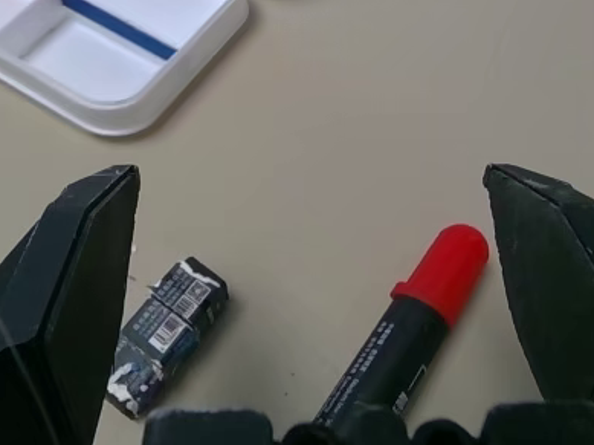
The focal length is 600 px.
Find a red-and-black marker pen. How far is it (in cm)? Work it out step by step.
Location: (390, 366)
Endpoints: (381, 317), (436, 351)
Apparent span = sqrt((436 - 381)**2 + (351 - 317)**2) = 65 px
Actual span ~ 1.7 cm
Depth = focal length * actual span / apparent span = 600 * 1.7 / 65 = 15.7 cm
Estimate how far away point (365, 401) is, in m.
0.157
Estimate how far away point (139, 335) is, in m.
0.163
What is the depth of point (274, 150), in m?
0.206
